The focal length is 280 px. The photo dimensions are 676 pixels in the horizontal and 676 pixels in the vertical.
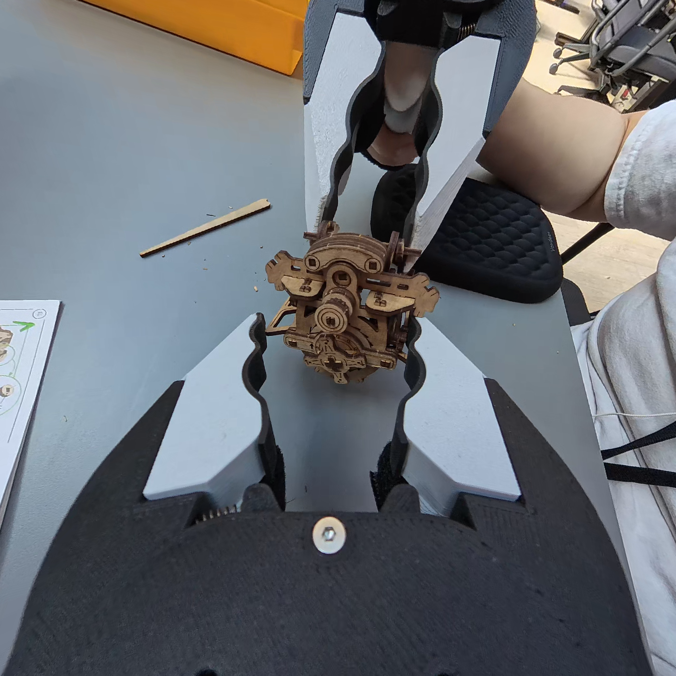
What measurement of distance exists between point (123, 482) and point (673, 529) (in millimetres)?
330

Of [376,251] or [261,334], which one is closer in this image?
[376,251]

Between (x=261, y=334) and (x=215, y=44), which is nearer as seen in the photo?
(x=261, y=334)

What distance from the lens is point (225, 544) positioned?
0.161ft

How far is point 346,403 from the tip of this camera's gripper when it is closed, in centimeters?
6.6

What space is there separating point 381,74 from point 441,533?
17.5cm

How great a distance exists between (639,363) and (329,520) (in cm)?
30.0

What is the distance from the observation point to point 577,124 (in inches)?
9.97

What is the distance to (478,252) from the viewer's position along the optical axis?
24.2cm

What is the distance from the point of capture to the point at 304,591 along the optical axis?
4.4 centimetres

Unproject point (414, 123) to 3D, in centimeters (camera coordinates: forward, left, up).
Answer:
(17.0, -4.6, 12.8)

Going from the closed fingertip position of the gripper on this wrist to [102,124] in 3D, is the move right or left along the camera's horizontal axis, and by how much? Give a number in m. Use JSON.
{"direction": "left", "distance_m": 0.193}

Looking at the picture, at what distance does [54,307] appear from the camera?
0.554 ft

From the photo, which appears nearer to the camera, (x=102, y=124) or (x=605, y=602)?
(x=605, y=602)

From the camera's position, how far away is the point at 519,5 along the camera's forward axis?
0.391 ft

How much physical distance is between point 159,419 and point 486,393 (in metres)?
0.093

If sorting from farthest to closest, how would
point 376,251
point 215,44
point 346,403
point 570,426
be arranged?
1. point 215,44
2. point 570,426
3. point 346,403
4. point 376,251

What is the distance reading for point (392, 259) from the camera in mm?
116

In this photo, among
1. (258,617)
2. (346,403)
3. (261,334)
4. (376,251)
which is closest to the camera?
(258,617)

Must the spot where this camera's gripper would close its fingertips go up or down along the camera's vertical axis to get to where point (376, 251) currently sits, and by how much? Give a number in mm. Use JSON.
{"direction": "up", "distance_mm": 18}

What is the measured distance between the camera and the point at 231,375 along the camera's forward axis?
0.092m

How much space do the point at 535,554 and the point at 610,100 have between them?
10.509ft

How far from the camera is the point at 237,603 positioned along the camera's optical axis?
0.043 meters

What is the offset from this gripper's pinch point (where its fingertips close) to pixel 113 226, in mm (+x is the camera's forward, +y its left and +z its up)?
(47, 158, 64)

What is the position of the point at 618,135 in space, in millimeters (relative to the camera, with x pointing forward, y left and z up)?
(263, -259, 188)

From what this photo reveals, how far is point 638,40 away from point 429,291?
2797 millimetres

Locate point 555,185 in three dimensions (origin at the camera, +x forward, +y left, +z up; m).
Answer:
(0.278, -0.214, 0.150)
